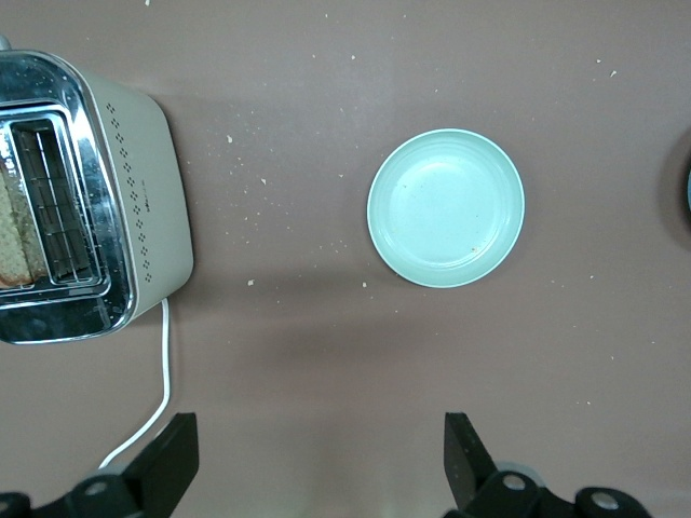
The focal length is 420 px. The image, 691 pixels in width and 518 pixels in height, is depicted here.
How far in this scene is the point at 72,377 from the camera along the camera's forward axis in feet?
1.895

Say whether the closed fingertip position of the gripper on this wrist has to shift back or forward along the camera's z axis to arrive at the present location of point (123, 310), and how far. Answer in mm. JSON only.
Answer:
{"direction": "forward", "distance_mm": 213}

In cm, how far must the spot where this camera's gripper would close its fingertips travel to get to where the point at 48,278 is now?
32.9

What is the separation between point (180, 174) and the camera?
0.523 meters

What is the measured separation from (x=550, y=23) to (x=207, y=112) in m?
0.429

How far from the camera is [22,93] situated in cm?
33.1

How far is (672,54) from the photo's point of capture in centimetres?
51.1

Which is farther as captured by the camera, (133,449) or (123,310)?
(133,449)

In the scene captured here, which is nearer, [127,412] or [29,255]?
[29,255]

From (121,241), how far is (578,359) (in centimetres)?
59.5

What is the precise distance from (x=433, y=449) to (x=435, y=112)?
474 millimetres

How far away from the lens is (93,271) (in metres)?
0.365

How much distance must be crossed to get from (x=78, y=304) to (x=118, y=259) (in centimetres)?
5.6

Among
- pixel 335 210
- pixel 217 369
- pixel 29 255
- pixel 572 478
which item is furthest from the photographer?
pixel 572 478

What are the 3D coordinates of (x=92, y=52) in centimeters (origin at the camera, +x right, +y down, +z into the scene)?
(-30.5, -25.1, 49.2)

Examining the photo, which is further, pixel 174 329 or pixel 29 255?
pixel 174 329

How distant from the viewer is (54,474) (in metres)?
0.609

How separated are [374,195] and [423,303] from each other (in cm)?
16.3

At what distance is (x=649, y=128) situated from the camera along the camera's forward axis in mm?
529

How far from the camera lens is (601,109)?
52.2 cm

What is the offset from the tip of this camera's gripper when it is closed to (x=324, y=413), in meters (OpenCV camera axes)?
(-0.025, 0.153, 0.436)

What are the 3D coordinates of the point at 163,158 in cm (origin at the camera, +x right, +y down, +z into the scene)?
(-20.9, -11.9, 46.9)

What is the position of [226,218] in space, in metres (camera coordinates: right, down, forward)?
(-0.158, -0.058, 0.538)

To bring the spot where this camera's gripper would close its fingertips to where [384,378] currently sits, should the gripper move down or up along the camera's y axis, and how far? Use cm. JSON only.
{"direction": "down", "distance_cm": 10.0}

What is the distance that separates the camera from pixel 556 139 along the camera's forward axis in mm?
529

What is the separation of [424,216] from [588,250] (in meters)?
0.231

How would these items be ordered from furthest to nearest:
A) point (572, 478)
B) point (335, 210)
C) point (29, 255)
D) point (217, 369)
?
point (572, 478) > point (217, 369) > point (335, 210) > point (29, 255)
